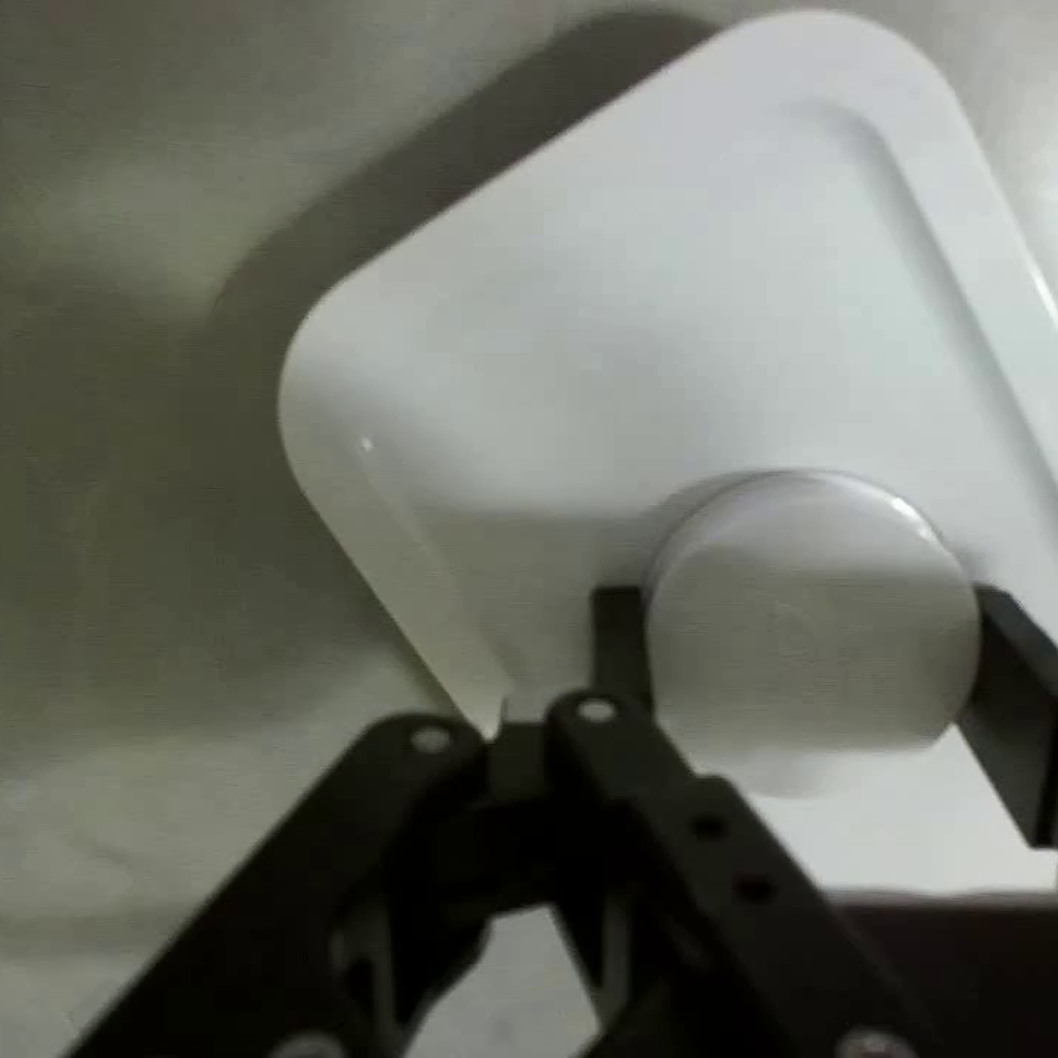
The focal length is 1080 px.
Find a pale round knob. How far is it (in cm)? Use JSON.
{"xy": [813, 632], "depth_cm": 15.9}
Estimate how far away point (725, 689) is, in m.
0.163
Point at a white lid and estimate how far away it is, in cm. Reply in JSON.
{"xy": [629, 338], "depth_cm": 15.2}
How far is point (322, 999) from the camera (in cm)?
8.3
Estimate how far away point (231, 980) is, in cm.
8.4
